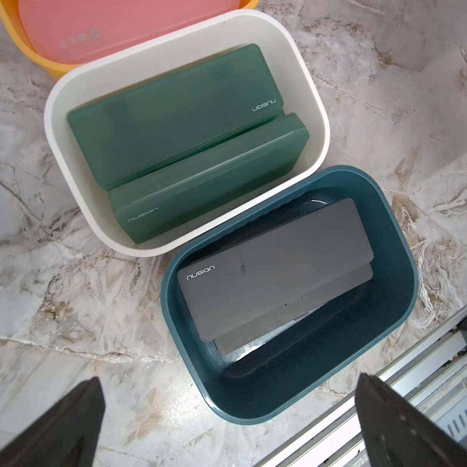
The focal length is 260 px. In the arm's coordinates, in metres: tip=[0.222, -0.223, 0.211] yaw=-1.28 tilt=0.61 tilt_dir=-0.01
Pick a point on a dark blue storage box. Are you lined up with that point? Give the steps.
Dark blue storage box: at (248, 388)
Where the gripper would land, going straight down: (197, 321)
Error right in the image: about 0.055 m
Error up in the image: about -0.070 m
Image right, in the arm's axes = (cos(yaw), sin(yaw)) = (cos(-1.28), sin(-1.28)) = (0.287, -0.958)
Image up, in the arm's axes = (-sin(yaw), cos(yaw)) = (0.958, 0.287)
Move = error right * image right + error up * image up = 0.055 * (0.287, -0.958) + (-0.070) * (0.958, 0.287) = (-0.051, -0.073) m
New position = tip + move = (0.222, -0.223) + (-0.051, -0.073) = (0.171, -0.296) m
Length of the move = sqrt((-0.051)^2 + (-0.073)^2) = 0.089 m
Lined up (within 0.02 m)? 0.089 >= 0.02, so no
